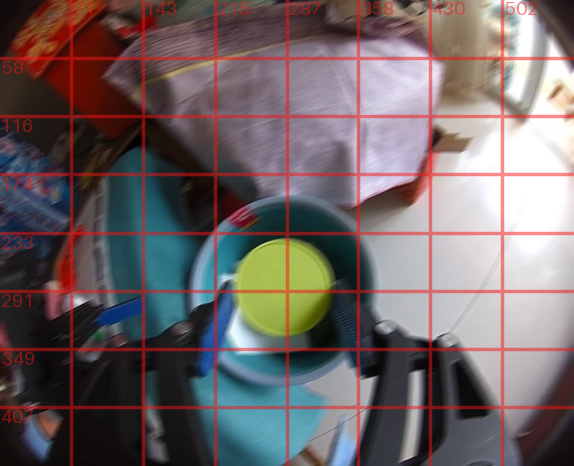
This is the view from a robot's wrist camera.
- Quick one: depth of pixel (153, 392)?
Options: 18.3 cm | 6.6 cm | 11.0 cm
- 18.3 cm
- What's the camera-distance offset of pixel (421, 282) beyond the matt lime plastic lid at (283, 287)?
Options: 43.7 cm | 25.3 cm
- 43.7 cm
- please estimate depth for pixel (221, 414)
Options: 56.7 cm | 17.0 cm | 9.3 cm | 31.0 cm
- 17.0 cm
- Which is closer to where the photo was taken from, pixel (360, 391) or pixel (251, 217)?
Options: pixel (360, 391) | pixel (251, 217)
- pixel (251, 217)
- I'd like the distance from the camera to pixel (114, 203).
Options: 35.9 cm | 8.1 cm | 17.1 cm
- 35.9 cm
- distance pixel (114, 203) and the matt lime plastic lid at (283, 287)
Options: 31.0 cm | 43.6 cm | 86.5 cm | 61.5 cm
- 43.6 cm
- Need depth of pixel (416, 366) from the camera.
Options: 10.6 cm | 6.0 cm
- 6.0 cm
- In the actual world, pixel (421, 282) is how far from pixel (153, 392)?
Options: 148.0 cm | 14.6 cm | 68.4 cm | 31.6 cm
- 68.4 cm
